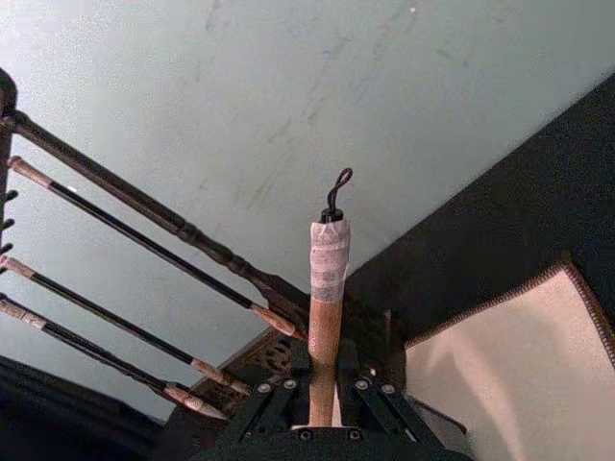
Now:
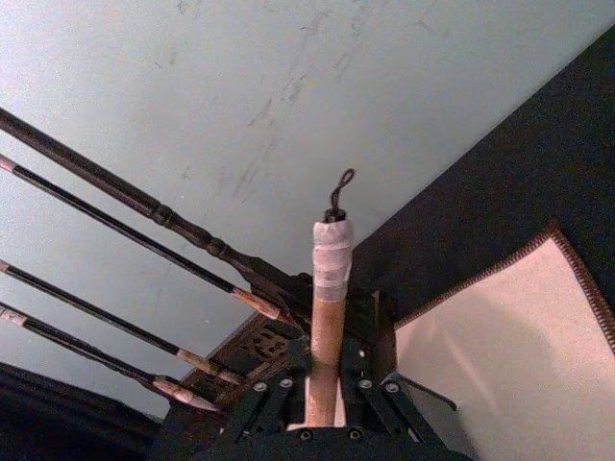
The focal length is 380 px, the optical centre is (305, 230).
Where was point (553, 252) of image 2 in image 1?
[565, 283]
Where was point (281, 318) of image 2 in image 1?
[296, 335]
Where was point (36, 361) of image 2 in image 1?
[44, 360]
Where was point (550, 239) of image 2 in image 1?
[562, 271]
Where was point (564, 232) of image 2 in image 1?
[577, 265]
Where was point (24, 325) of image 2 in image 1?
[43, 328]
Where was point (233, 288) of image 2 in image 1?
[251, 304]
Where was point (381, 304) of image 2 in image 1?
[392, 324]
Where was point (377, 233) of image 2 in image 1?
[388, 250]
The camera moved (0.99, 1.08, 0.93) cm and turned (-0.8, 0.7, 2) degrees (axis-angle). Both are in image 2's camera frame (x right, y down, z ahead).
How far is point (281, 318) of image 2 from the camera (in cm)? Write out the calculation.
In image 1: (296, 335)
Lens distortion: small
With the camera's turn undone = (296, 335) rotated by (0.8, -0.7, -2) degrees = (295, 330)
Parallax in x = 295 − 281 = 14 px
Pixels from centre = 295 − 305 = -10 px
Depth = (focal length × move right − pixels from centre × move ahead) ÷ parallax = (380 × 0.99 − (-10) × 0.93) ÷ 14 = (376.2 − (-9.3)) ÷ 14 = 385.5 ÷ 14 = 27.5 cm
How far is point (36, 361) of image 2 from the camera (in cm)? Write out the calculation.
In image 1: (44, 360)
Lens distortion: small
With the camera's turn undone = (44, 360) rotated by (0.8, -0.7, -2) degrees = (43, 364)
Parallax in x = 43 − 36 = 7 px, too small to triangulate
Depth ≈ 86.8 cm
